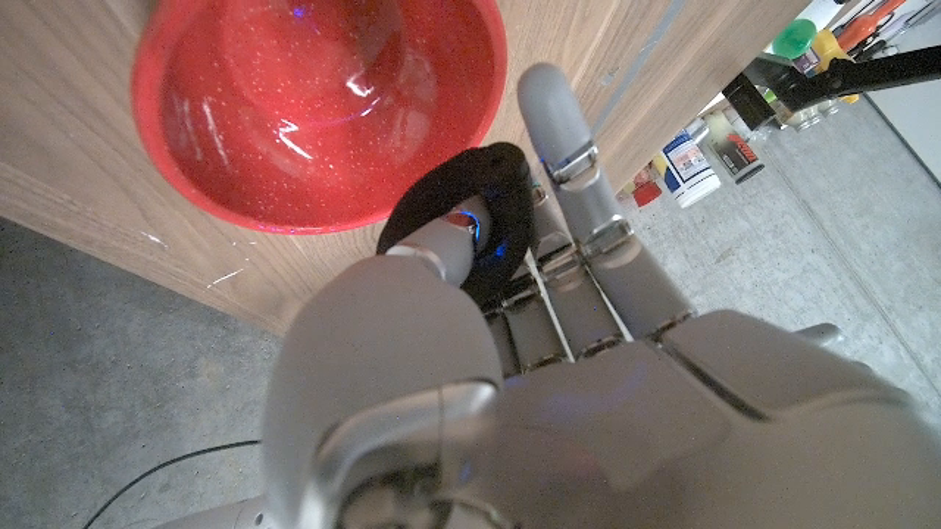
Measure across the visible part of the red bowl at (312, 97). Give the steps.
Real size ~ 15.7 cm
Edges: (136, 116), (493, 116)
Size in the image = 493 - 136 = 357 px
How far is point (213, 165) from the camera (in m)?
0.156
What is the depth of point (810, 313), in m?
1.104
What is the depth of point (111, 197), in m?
0.188
